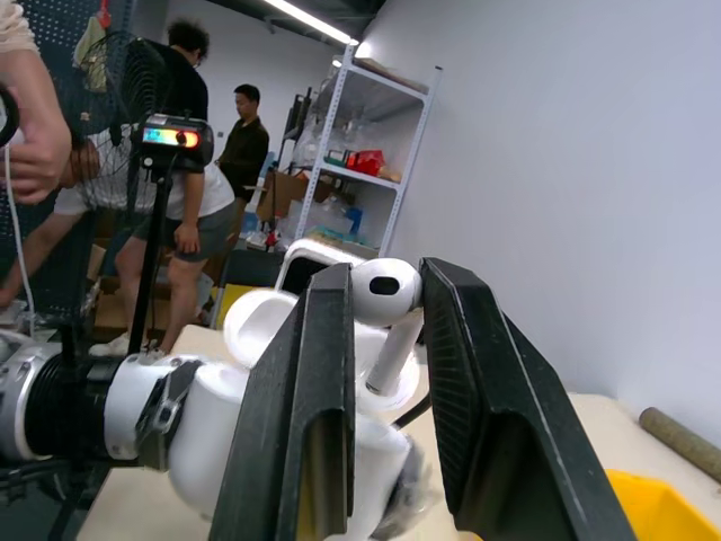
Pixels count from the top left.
Input: What's the spatial distance between the earbuds at (x=388, y=295) and the open case at (x=281, y=349), in centimeters? Digits only.
Output: 3.5
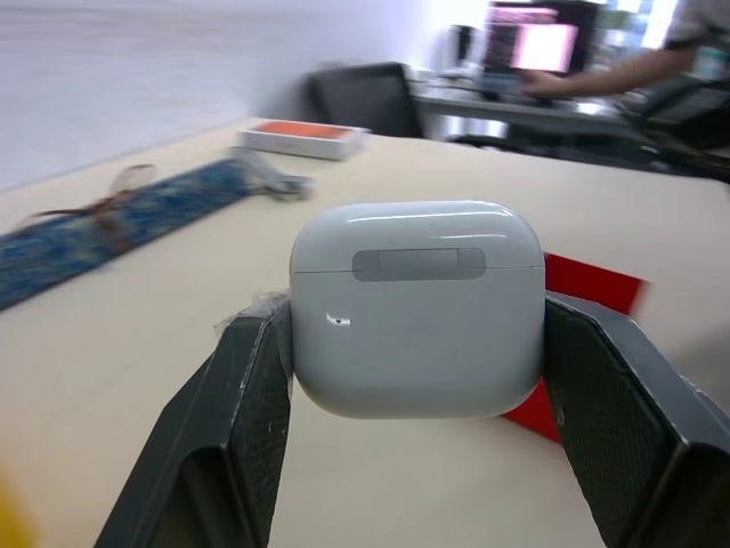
Input: What's the spatial distance between the point at (x=18, y=252) and the point at (x=35, y=239), in centimeters? Digits only.
Output: 1.7
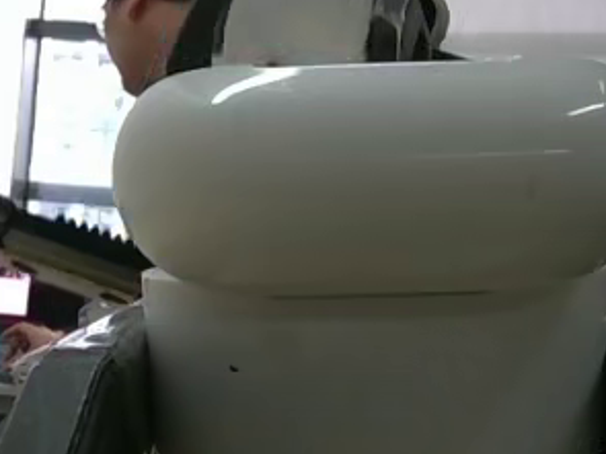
Input: What's the spatial distance between the point at (x=144, y=321) and the case at (x=383, y=319), in centimeters? Digits only.
Output: 2.9
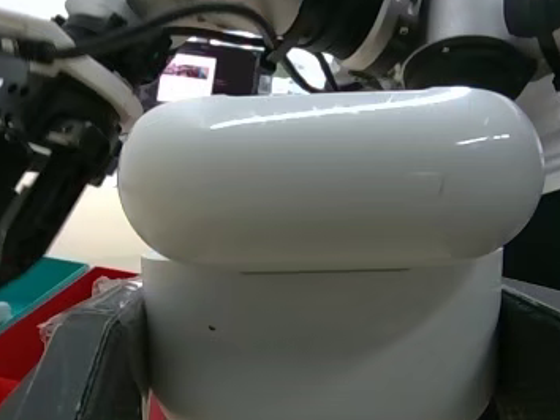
Input: What's the spatial distance between the point at (x=179, y=37) and the point at (x=261, y=256), in centimeters? Digits only.
Output: 27.5
